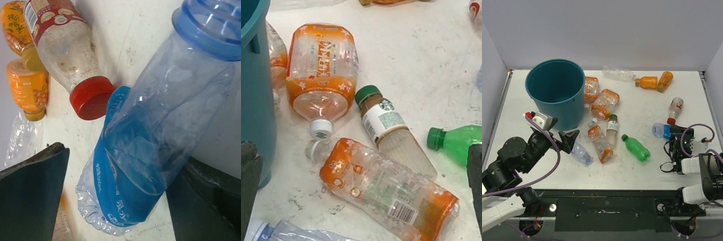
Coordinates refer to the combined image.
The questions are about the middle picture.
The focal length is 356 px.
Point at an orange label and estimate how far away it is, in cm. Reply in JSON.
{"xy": [389, 194], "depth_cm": 43.6}
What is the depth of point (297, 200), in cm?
46.3
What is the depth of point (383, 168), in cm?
44.1
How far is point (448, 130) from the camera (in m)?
0.56
